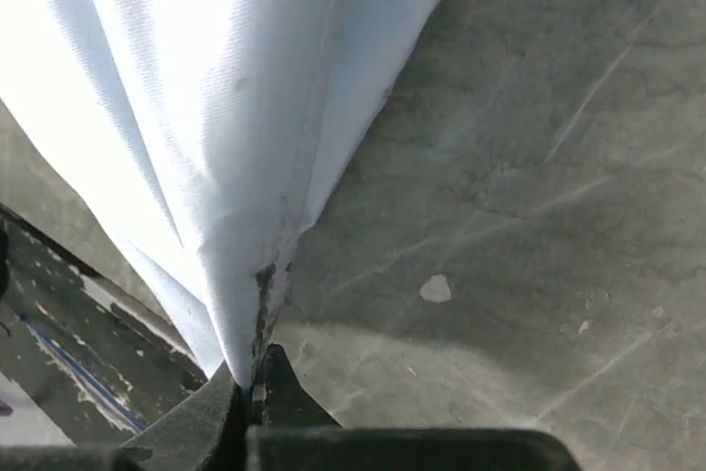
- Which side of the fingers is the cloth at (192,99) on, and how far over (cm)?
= 1.7 to the left
